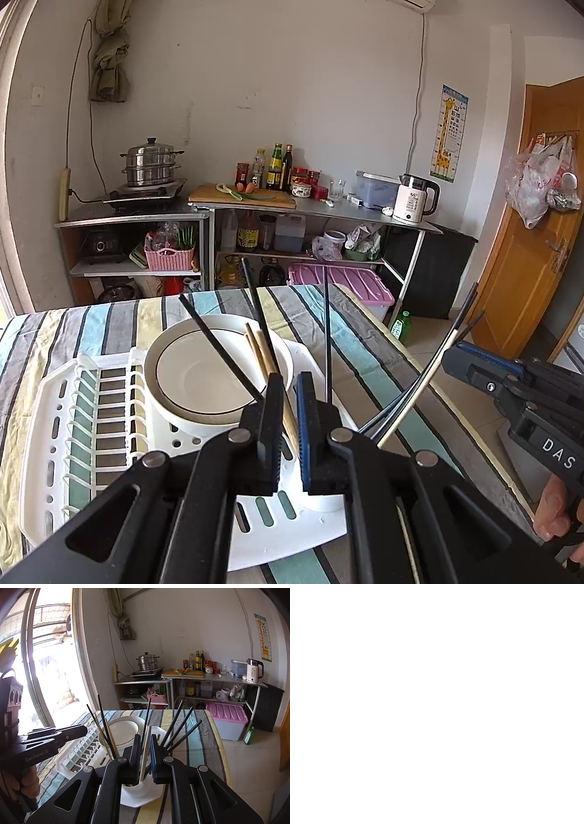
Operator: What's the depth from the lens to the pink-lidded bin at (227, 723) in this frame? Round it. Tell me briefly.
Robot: I'd say 0.9 m.
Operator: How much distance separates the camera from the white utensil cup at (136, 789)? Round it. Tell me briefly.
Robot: Somewhere near 0.2 m.
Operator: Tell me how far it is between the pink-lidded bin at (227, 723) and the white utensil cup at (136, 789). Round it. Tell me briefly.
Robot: That's roughly 1.2 m.
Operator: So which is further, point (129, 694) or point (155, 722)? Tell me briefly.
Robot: Point (129, 694).
